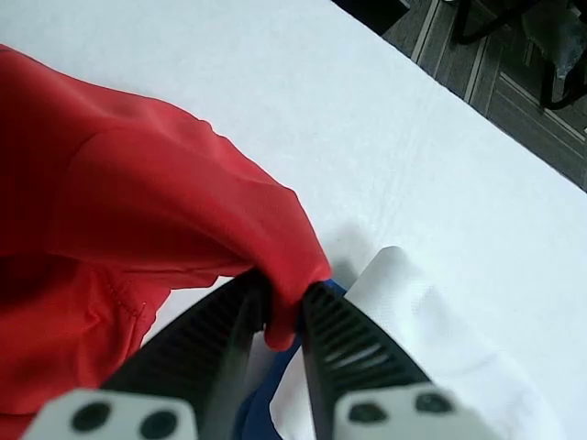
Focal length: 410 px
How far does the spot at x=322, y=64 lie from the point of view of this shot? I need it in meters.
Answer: The camera is separated from the spot at x=322, y=64 by 0.288 m.
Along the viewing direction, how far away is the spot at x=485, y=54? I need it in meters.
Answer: In this image, the depth of the spot at x=485, y=54 is roughly 1.475 m.
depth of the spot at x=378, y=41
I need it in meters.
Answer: The spot at x=378, y=41 sits 0.313 m from the camera.
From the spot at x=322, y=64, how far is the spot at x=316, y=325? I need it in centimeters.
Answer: Measured point to point, the spot at x=322, y=64 and the spot at x=316, y=325 are 22.6 cm apart.
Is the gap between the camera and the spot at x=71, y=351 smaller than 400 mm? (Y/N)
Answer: Y.
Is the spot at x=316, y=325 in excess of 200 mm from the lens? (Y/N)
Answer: N.
